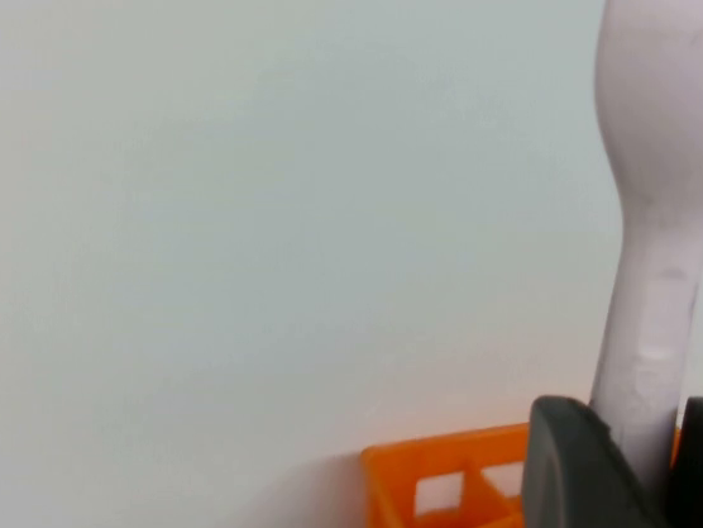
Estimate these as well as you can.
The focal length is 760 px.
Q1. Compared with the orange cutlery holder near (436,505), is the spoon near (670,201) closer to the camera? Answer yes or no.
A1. Yes

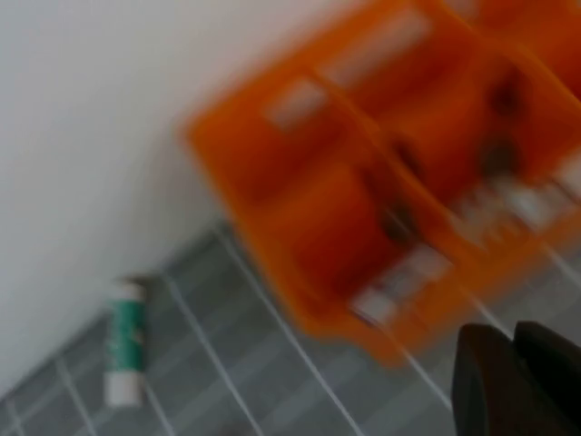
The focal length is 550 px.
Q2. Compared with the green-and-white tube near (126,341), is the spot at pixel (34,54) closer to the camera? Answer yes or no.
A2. Yes

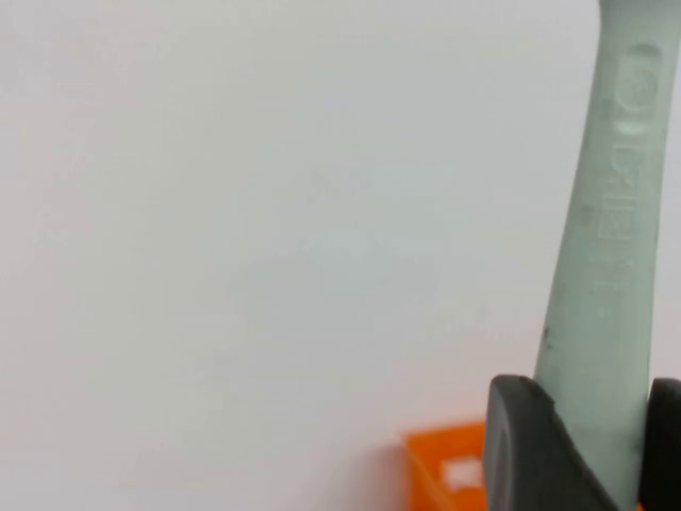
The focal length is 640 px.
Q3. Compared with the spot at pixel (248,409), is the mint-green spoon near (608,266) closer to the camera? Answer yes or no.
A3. Yes

